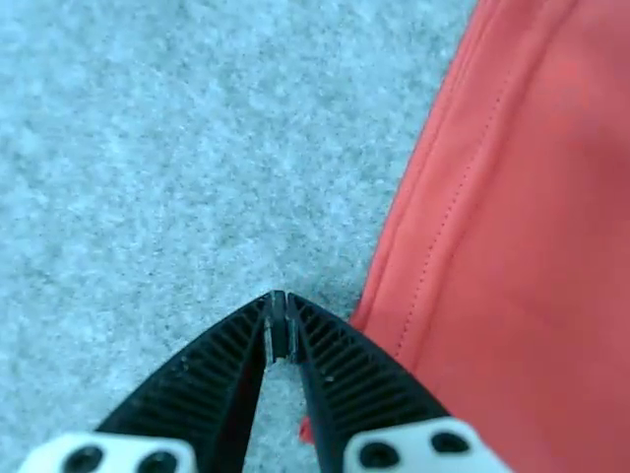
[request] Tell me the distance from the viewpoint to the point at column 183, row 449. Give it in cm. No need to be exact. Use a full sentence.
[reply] The distance from the camera to the point at column 183, row 449 is 7cm.
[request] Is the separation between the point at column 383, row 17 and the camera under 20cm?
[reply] yes
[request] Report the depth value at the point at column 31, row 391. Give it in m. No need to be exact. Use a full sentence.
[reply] Relative to the camera, the point at column 31, row 391 sits at a depth of 0.14m.
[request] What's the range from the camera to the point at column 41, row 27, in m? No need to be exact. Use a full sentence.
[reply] In camera coordinates, the point at column 41, row 27 has a depth of 0.13m.
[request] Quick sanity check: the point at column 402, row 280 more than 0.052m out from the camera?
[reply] yes
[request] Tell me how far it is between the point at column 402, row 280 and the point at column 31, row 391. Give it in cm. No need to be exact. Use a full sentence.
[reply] The distance separating the point at column 402, row 280 and the point at column 31, row 391 is roughly 12cm.
